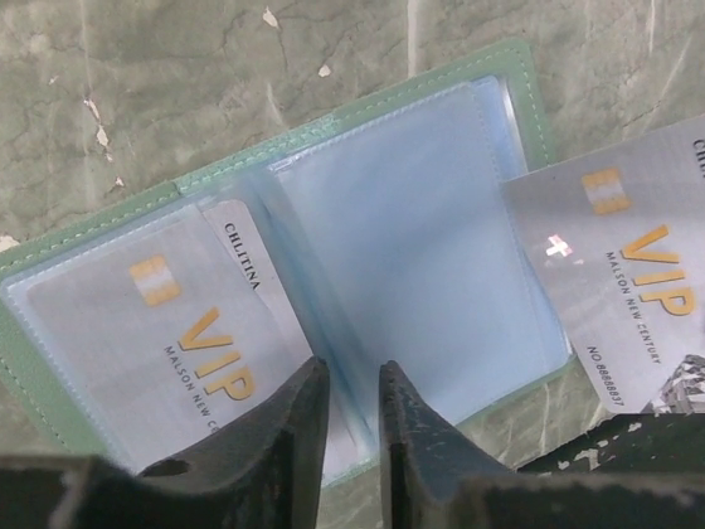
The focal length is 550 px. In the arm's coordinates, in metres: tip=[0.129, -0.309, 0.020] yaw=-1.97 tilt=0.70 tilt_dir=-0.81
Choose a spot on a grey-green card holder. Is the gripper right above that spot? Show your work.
Grey-green card holder: pixel (234, 165)
Where the gripper would land: (347, 363)
Gap right in the image: about -0.027 m
Gap up in the image: about 0.055 m
Image right, in the arm's axes = (cos(yaw), sin(yaw)) = (cos(-1.97), sin(-1.97)) = (-0.389, -0.921)
Image up, in the arm's axes = (-sin(yaw), cos(yaw)) = (0.921, -0.389)
Move = gap right * image right + gap up * image up = -0.027 * (-0.389, -0.921) + 0.055 * (0.921, -0.389) = (0.061, 0.003) m
New position = tip + move = (0.129, -0.309) + (0.061, 0.003) = (0.190, -0.306) m
Distance to move = sqrt(0.061^2 + 0.003^2) = 0.061 m
Lined up (within 0.02 m)? 0.061 >= 0.02, so no
